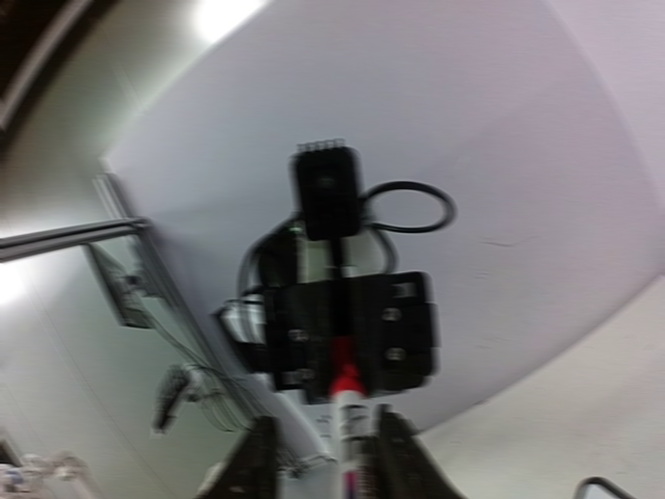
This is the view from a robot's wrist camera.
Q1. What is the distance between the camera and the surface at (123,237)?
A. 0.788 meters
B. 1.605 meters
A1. A

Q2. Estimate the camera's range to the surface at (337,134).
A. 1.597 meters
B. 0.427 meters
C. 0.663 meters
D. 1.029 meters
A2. C

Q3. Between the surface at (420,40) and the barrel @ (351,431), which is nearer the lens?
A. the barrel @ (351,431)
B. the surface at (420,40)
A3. A

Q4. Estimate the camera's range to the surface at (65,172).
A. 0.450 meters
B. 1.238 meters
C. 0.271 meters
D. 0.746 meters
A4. B

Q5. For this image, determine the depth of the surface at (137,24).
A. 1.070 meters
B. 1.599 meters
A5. A

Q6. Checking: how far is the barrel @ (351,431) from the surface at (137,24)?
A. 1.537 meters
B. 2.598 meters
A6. A

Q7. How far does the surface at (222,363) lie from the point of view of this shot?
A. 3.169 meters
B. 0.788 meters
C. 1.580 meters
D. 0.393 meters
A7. B

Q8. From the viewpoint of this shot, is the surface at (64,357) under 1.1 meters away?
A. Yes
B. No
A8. B

